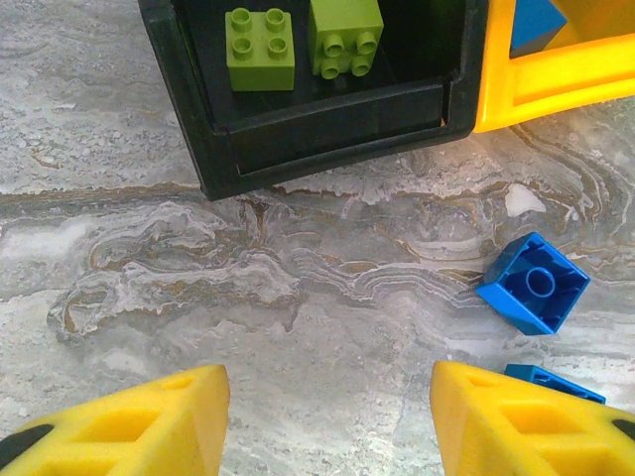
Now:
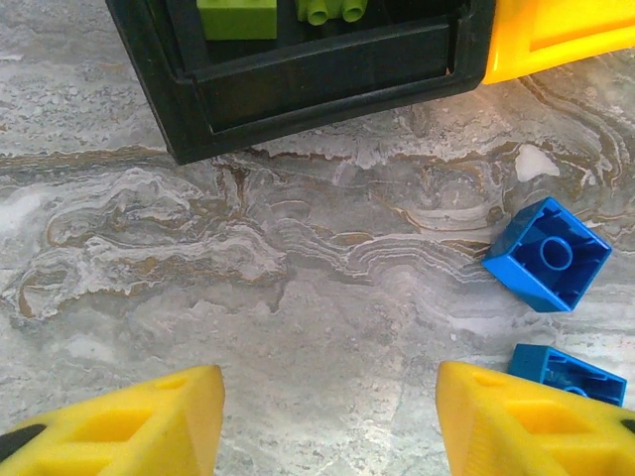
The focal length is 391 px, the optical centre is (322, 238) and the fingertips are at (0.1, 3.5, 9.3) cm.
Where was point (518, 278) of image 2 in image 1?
[507, 303]
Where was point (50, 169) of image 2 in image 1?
[94, 202]
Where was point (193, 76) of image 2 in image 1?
[227, 129]
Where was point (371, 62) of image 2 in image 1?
[376, 116]
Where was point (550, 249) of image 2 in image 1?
[535, 278]
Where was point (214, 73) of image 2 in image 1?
[244, 126]
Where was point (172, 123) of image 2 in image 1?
[207, 167]
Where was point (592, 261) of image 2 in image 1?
[573, 289]
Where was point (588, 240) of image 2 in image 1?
[569, 270]
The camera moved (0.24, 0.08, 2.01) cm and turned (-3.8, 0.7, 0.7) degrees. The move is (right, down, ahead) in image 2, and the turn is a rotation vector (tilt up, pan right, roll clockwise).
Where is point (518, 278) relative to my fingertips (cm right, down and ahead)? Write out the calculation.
Same point in image 1: (507, 303)
Lens distortion: small
Without the rotation = (507, 303) rotated by (3.8, -0.7, -0.7) degrees = (500, 274)
Disparity in x = 500 - 518 = -18 px
Pixels from centre = 500 - 322 = 178 px
Depth = (focal length * move right - pixels from centre * move ahead) / disparity = (391 * 0.24 - 178 * 2.01) / (-18) = (93.84 - 357.78) / (-18) = -263.94 / (-18) = 14.7 cm
Right of the camera = (x - centre x) * depth / focal length = (518 - 322) * 14.7 / 391 = 7.4 cm
Down from the camera = (y - centre y) * depth / focal length = (278 - 238) * 14.7 / 391 = 1.5 cm
Offset = (right, down, depth) - fingertips = (7.4, 1.5, 14.7) - (0.1, 3.5, 9.3) = (7.3, -2.0, 5.4) cm
Between the fingers? no
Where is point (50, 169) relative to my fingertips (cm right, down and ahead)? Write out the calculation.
Same point in image 1: (94, 202)
Lens distortion: small
Without the rotation = (94, 202) rotated by (3.8, -0.7, -0.7) degrees = (85, 178)
Disparity in x = 85 - 50 = 35 px
Pixels from centre = 85 - 322 = -237 px
Depth = (focal length * move right - pixels from centre * move ahead) / disparity = (391 * 0.24 - (-237) * 2.01) / 35 = (93.84 - (-476.37)) / 35 = 570.21 / 35 = 16.3 cm
Right of the camera ≈ -11.5 cm
Down from the camera ≈ -2.9 cm
Offset = (right, down, depth) - fingertips = (-11.5, -2.9, 16.3) - (0.1, 3.5, 9.3) = (-11.6, -6.4, 7.0) cm
Between the fingers? no
